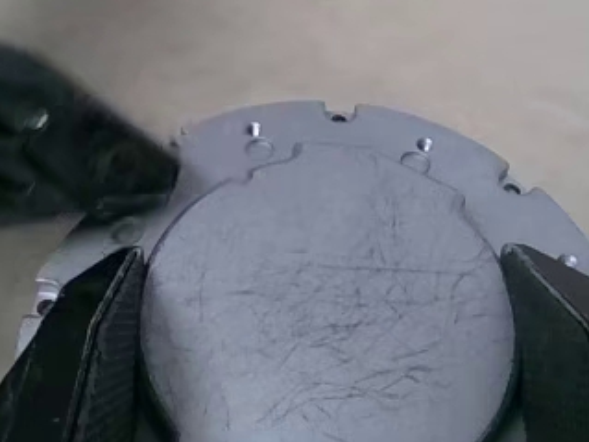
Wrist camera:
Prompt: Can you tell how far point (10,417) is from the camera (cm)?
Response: 7.1 cm, roughly.

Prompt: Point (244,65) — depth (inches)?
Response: Looks like 6.6 in.

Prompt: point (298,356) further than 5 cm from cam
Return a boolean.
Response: true

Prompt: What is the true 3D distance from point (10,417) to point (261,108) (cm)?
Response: The distance is about 6.9 cm.

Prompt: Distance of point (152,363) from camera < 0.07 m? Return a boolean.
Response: false

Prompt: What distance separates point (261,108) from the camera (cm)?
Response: 12.3 cm.

